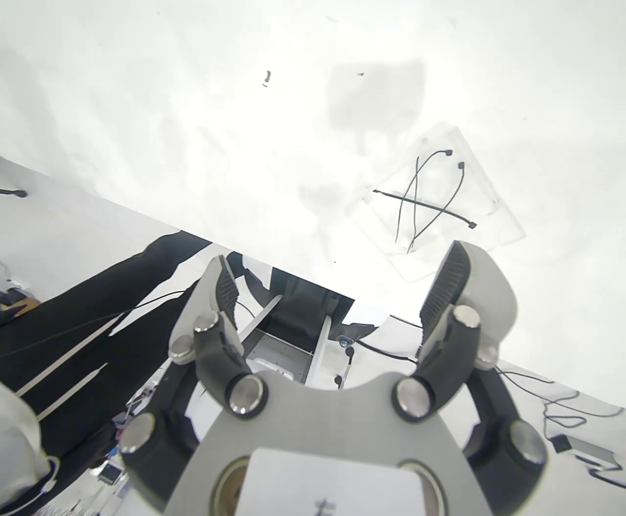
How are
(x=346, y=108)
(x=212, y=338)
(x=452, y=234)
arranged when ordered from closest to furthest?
(x=212, y=338)
(x=346, y=108)
(x=452, y=234)

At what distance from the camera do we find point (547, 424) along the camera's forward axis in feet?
4.50

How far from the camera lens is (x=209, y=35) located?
0.566ft

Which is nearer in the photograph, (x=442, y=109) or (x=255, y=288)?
(x=442, y=109)

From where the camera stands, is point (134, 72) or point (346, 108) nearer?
point (346, 108)

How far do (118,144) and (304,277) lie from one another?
0.27 meters

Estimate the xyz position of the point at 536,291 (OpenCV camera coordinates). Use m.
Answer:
(0.194, 0.048, 0.207)

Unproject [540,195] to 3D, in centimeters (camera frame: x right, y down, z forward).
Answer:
(15.8, -3.5, 16.5)

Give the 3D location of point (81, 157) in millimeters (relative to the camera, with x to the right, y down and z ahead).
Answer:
(-331, -111, 287)

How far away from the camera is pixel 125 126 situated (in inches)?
9.53

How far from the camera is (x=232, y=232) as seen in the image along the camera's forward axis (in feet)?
0.93

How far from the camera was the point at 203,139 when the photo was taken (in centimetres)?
22.3

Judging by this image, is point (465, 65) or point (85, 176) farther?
point (85, 176)

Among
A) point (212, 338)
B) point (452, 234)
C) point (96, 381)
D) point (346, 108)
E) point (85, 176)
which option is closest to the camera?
point (212, 338)

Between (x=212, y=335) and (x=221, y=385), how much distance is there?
18mm

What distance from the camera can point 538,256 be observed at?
189 mm

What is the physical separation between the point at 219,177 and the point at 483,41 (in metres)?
0.25

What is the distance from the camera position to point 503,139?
15.4 cm

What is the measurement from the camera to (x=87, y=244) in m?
1.80

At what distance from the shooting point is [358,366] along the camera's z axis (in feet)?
5.25

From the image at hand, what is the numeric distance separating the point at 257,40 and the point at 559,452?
261.0cm

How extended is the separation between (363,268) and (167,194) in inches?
10.45

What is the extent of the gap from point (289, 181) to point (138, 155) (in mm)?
196
